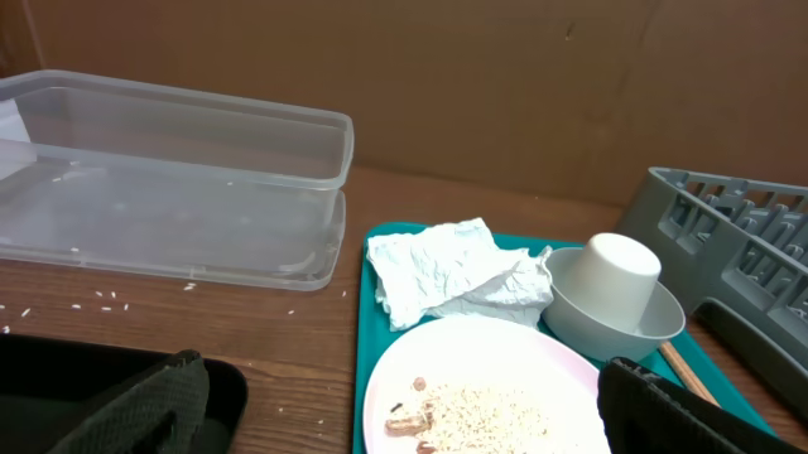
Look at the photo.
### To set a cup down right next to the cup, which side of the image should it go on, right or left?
Right

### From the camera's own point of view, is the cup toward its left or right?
Right

